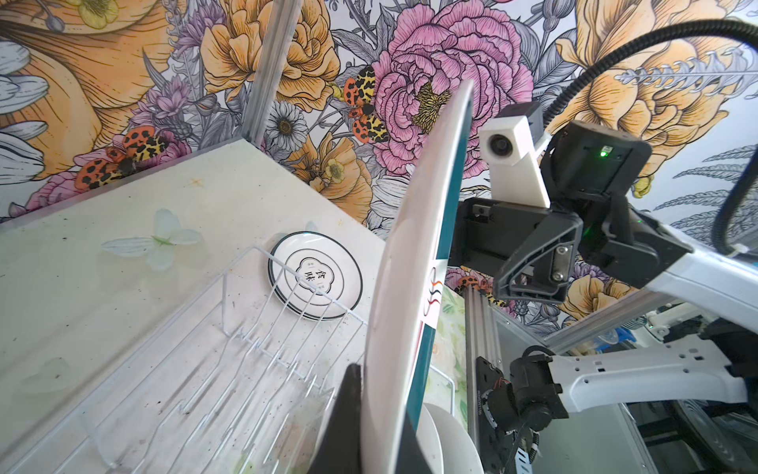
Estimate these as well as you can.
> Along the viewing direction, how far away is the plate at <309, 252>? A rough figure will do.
52cm
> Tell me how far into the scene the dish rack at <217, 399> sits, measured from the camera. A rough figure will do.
32cm
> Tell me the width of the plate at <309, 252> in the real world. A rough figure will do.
18cm
